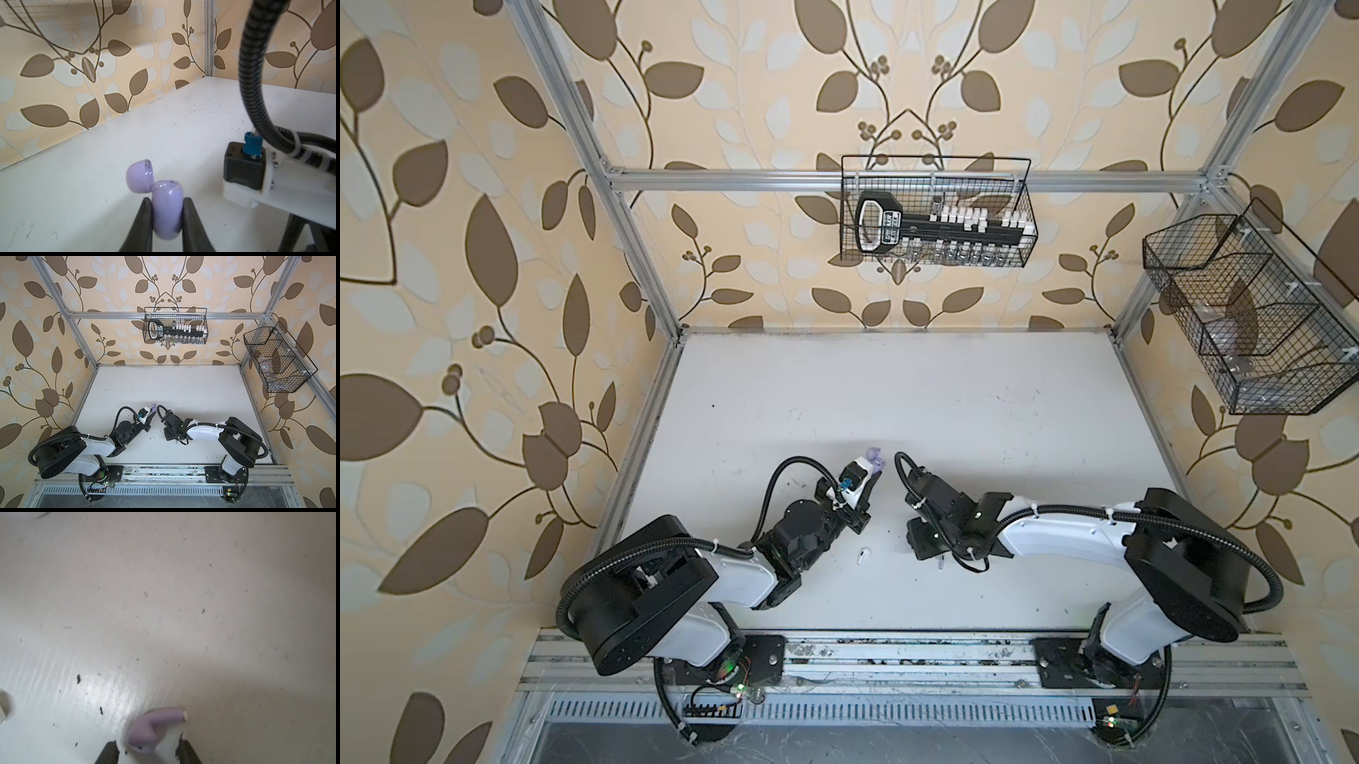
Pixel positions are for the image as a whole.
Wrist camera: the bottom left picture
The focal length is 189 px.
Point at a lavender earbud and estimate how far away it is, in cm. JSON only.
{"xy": [148, 729], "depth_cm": 9.9}
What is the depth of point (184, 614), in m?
0.094
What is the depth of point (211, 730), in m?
0.096
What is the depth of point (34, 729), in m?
0.115
